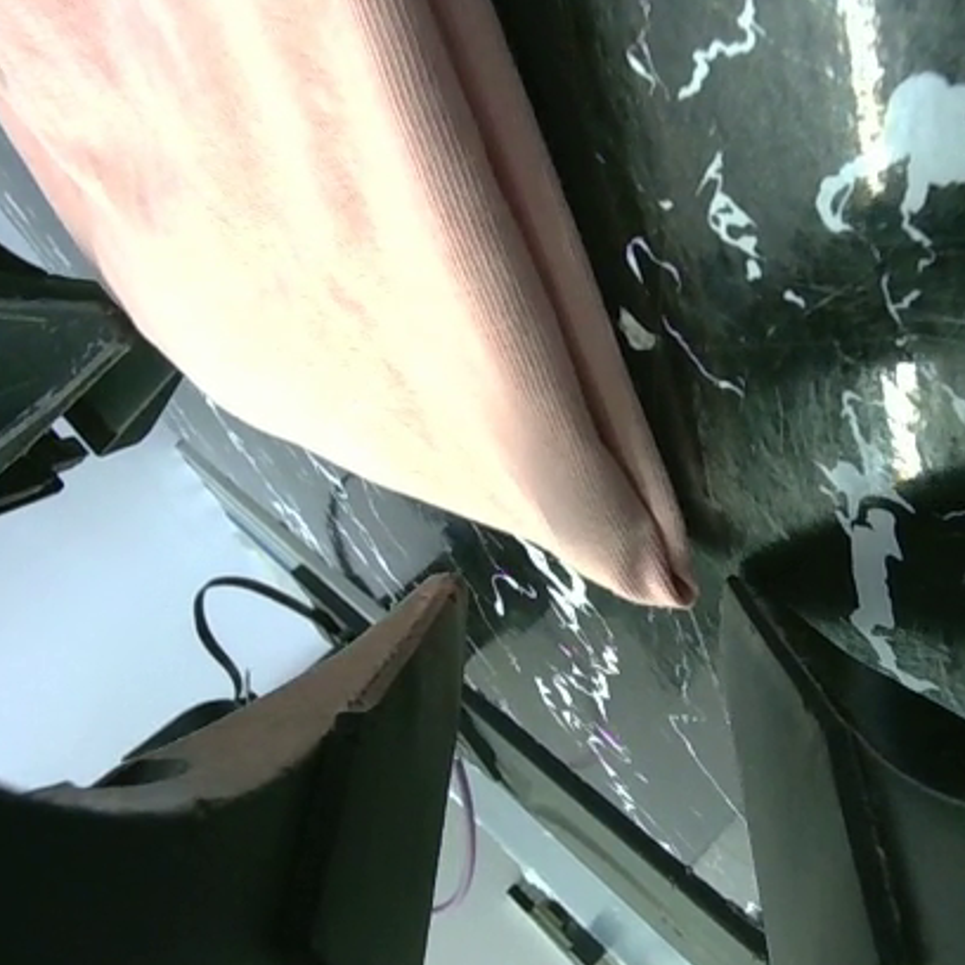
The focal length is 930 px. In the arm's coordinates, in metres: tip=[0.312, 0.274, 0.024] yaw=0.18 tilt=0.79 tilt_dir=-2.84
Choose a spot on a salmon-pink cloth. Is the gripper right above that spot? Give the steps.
Salmon-pink cloth: pixel (258, 98)
Where the gripper would land: (609, 581)
Offset right in the picture ≈ -0.054 m
Offset up in the picture ≈ 0.066 m
Picture right, in the arm's axes = (cos(yaw), sin(yaw)) = (cos(0.18), sin(0.18)) = (0.984, 0.179)
Picture up, in the arm's axes = (-sin(yaw), cos(yaw)) = (-0.179, 0.984)
Move = offset right · picture right + offset up · picture up = -0.054 · (0.984, 0.179) + 0.066 · (-0.179, 0.984) = (-0.065, 0.055) m
Goal = tip + move = (0.312, 0.274) + (-0.065, 0.055) = (0.247, 0.329) m
Distance to move = √((-0.065)² + 0.055²) = 0.085 m
Lined up (within 0.02 m)? 0.085 ≥ 0.02, so no
